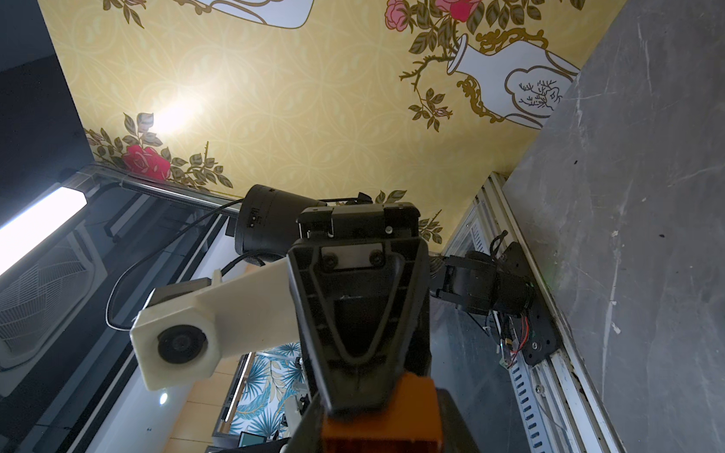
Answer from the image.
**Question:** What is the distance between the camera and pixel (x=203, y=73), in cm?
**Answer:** approximately 64.0 centimeters

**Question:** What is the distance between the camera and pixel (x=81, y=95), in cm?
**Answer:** approximately 72.5 centimeters

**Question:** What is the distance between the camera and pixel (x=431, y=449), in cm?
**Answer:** approximately 7.5 centimeters

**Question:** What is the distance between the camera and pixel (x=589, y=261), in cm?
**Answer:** approximately 37.7 centimeters

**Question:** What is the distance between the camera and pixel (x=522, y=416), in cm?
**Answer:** approximately 41.2 centimeters

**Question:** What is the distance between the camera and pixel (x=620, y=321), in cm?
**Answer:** approximately 31.7 centimeters

